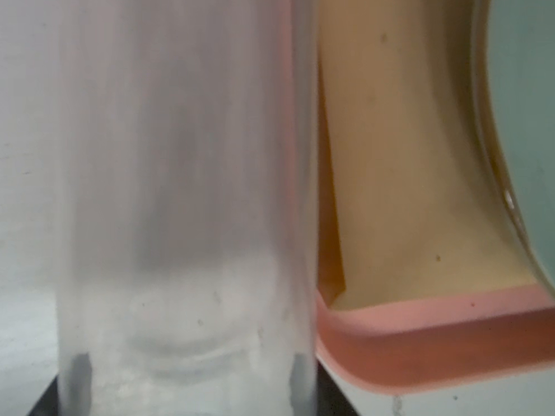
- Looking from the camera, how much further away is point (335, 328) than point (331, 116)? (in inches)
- about 1.3 in
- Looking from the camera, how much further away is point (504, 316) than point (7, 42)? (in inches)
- about 2.9 in
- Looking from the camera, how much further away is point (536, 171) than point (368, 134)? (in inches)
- about 0.8 in
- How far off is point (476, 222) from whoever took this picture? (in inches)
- about 5.1 in
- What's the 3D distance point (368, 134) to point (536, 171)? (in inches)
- about 2.1 in
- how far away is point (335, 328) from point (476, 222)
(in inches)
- about 2.1 in
